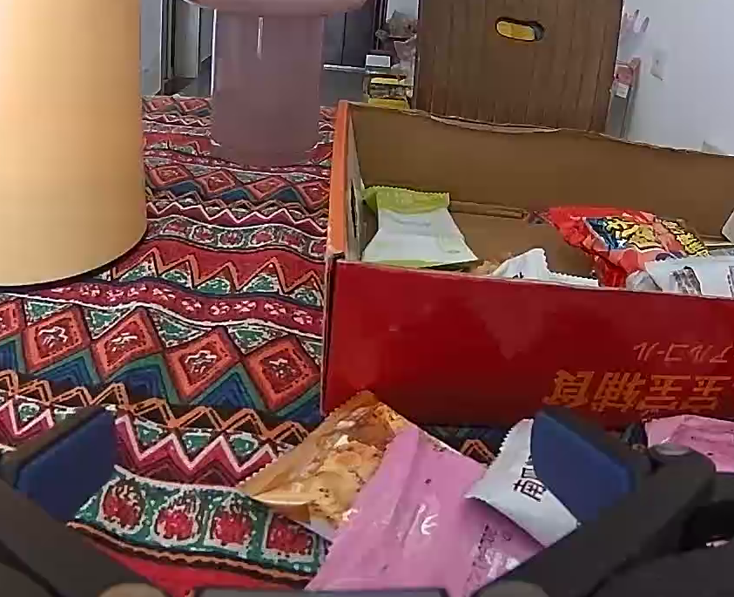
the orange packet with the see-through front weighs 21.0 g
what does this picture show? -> a robot gripper facing some snack packets on a patterned cloth, next to an open red box with more packets inside.
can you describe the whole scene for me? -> a gripper with blue pads is held over a table covered in a colourful zigzag and diamond patterned cloth, with a few snack packets lying in front of it. a red cardboard box on the right holds more packets, and a tan cylinder and a pinkish translucent container stand on the left. behind them there's a brown box-like thing with a hole cut in it and a pale wall.
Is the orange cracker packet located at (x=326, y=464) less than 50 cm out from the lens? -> yes
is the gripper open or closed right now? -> it's open
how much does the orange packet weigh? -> 21.0 g
